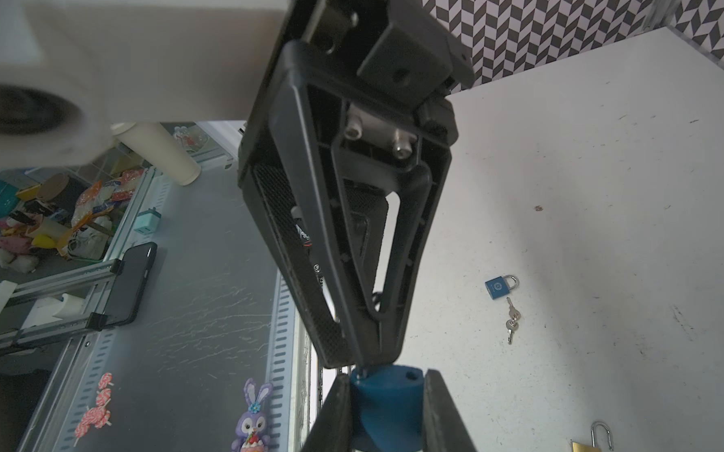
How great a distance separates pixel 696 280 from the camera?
0.299 metres

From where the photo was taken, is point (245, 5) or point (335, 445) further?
point (245, 5)

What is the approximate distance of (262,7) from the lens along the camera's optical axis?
0.275ft

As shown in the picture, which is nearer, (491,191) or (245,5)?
(245,5)

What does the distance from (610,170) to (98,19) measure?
22.29 inches

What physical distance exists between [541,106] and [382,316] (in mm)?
599

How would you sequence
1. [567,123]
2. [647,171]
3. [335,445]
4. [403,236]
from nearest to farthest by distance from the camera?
[335,445] → [403,236] → [647,171] → [567,123]

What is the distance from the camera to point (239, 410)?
39.2 cm

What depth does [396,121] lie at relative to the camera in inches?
3.77

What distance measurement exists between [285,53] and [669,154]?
591 mm

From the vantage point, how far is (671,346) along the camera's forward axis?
0.902 ft

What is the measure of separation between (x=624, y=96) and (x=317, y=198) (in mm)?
662

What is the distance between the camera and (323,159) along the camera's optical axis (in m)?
0.086

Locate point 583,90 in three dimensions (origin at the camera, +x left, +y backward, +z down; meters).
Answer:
(-0.428, -0.503, -0.248)

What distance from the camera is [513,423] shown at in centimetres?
28.7

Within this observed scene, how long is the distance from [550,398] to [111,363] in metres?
0.705

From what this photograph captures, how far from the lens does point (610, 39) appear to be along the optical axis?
23.54 inches

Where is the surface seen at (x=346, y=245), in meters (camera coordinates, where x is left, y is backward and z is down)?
(0.004, -0.086, 0.006)

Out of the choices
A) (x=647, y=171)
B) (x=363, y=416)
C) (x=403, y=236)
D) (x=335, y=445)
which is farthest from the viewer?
(x=647, y=171)

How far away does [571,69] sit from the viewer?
1.765 feet

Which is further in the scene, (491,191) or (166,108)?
(491,191)

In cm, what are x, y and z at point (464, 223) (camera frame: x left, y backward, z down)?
(-17.1, -43.4, -0.2)

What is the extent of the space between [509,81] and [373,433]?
26.88 inches
